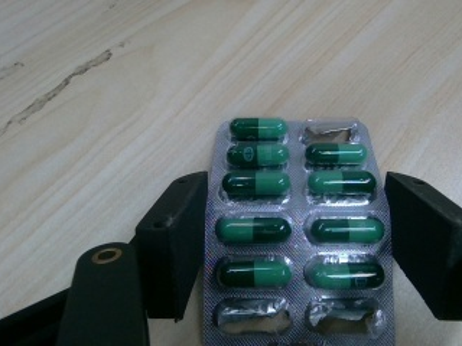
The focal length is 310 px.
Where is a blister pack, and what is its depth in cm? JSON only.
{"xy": [295, 216], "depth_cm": 8.6}
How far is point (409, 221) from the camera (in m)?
0.081
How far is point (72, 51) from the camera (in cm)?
13.7
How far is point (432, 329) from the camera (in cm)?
10.0
